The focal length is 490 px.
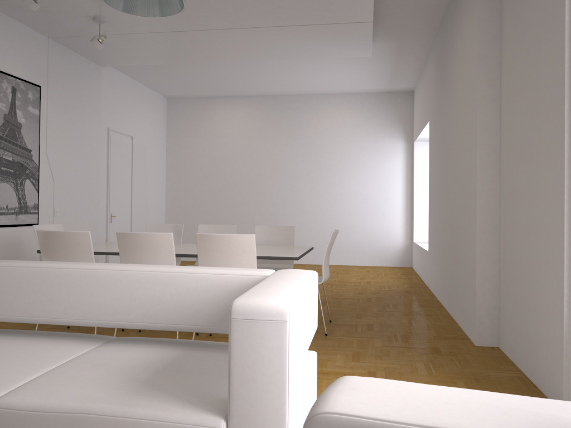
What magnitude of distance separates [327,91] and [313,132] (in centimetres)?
87

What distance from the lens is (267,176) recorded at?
1030 cm

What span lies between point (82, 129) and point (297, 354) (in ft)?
21.8

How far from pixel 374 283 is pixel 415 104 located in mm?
3848

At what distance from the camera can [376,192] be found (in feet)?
32.6

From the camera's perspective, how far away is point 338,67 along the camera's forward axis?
8.23m

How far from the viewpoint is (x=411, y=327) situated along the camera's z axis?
15.5 ft

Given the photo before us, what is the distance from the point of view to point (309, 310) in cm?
184

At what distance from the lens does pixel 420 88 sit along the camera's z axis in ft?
28.3

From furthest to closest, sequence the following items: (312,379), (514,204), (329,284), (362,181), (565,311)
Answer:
(362,181) > (329,284) > (514,204) > (565,311) > (312,379)

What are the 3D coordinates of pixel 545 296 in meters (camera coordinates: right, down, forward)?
(1.59, 0.57, 3.03)

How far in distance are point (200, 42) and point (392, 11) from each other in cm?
250

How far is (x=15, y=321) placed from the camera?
7.27 ft

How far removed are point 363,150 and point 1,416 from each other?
8984 millimetres

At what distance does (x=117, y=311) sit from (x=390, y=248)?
27.1ft

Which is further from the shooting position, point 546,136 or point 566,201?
point 546,136

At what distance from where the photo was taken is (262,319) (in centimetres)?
141

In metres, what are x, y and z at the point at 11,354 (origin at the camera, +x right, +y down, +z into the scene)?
(-1.09, 0.60, 1.97)

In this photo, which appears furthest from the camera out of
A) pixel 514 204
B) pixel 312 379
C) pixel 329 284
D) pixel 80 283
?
pixel 329 284

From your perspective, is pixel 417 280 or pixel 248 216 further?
pixel 248 216

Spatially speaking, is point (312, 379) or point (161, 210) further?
point (161, 210)

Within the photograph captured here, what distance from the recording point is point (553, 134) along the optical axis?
292 centimetres

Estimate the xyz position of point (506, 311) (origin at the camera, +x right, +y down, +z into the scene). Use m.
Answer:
(1.73, 0.85, 3.88)
